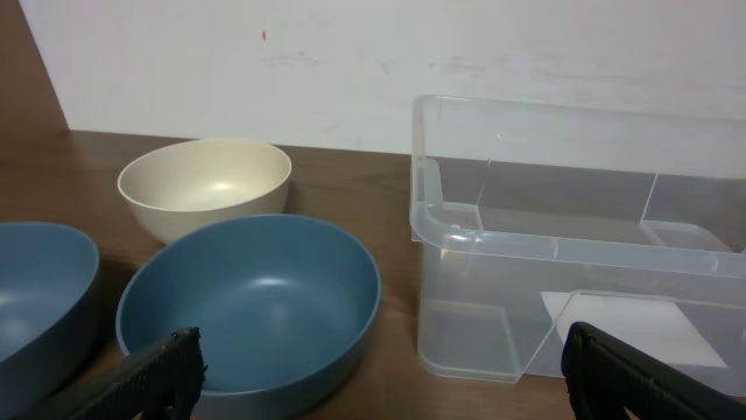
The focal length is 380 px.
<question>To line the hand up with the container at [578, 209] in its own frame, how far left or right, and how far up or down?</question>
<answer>right 9.4 in; down 4.8 in</answer>
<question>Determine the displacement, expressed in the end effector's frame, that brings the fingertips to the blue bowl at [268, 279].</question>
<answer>left 3.7 in; down 5.1 in; forward 8.1 in</answer>
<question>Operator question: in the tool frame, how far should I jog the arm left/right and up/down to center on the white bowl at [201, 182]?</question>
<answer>left 8.3 in; down 3.8 in</answer>
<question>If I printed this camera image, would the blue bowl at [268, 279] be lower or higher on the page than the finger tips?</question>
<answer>higher</answer>
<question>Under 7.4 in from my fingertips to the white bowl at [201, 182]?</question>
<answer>no</answer>
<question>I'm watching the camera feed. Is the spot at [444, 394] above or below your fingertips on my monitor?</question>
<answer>below</answer>
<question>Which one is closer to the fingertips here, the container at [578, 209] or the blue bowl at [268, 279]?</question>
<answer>blue bowl</answer>
